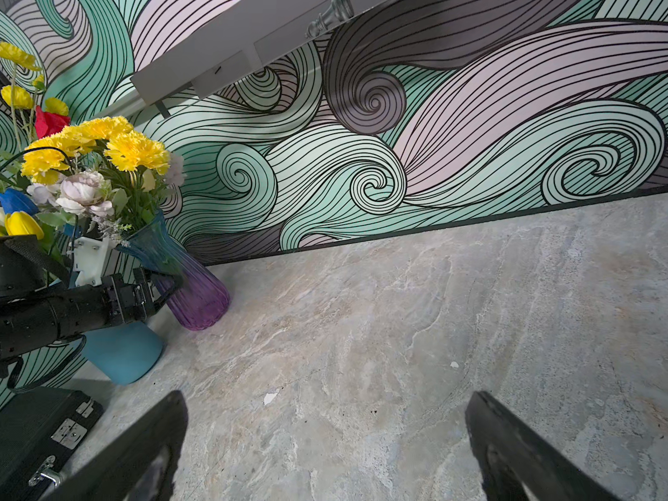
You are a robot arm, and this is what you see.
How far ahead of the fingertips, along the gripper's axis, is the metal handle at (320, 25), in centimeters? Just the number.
29.9
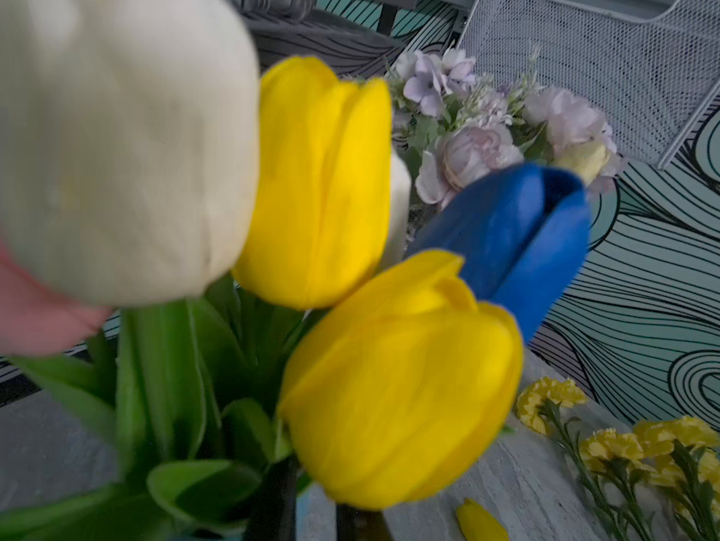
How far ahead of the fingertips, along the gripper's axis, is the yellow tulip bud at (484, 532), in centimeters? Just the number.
12.2
